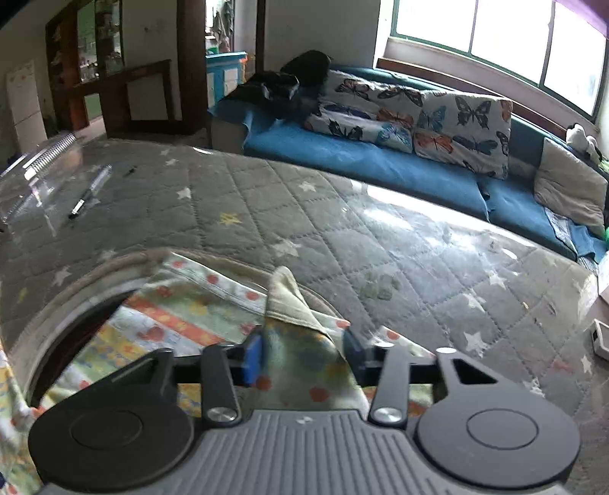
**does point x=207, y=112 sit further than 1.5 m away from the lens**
no

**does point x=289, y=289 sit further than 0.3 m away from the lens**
no

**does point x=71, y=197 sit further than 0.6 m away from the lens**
no

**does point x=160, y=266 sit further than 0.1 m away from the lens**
yes

